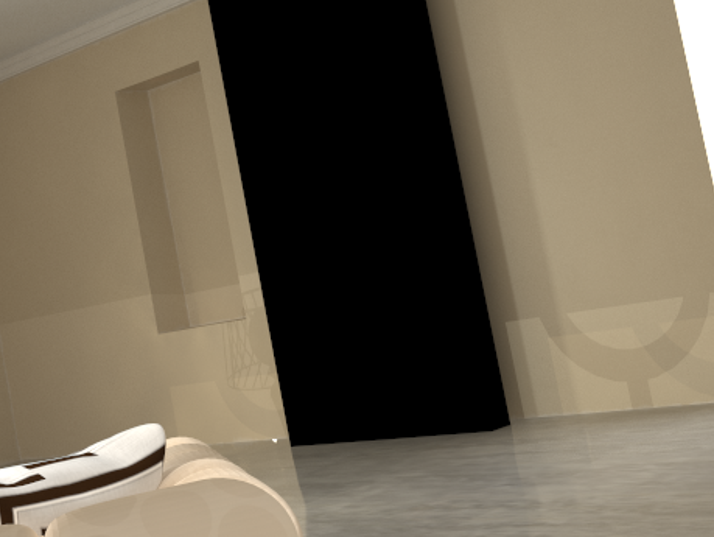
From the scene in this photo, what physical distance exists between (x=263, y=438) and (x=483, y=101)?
2.17 metres

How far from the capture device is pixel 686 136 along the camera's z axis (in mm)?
5226

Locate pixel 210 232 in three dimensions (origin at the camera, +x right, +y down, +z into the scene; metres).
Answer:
(-0.79, -0.19, 7.38)

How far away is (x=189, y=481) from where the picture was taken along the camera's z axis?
58.1 inches

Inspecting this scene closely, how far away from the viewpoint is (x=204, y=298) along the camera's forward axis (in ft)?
24.5

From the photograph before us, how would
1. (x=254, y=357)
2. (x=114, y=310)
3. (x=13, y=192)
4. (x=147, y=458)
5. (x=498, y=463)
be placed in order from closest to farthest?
(x=147, y=458), (x=498, y=463), (x=254, y=357), (x=114, y=310), (x=13, y=192)

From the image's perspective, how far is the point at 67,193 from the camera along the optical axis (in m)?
7.80

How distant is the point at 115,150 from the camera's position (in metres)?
7.47

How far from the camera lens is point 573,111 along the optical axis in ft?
18.2

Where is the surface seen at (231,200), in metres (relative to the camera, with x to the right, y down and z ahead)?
(-0.64, -0.35, 6.91)

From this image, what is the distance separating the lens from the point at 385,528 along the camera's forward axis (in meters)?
4.02

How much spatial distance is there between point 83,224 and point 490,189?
2829 millimetres

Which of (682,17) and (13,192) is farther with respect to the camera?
(13,192)

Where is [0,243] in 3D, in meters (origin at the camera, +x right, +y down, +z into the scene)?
(-2.16, -0.15, 8.29)

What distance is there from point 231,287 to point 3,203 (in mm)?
1776

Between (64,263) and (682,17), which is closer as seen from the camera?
(682,17)

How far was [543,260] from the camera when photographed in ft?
18.8

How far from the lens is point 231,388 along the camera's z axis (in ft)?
23.2

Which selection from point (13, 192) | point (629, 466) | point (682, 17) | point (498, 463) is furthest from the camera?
point (13, 192)

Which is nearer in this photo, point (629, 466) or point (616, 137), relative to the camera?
point (629, 466)

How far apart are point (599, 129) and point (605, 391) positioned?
1048mm

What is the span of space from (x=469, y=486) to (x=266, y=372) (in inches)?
101

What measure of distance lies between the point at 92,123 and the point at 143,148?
337 millimetres
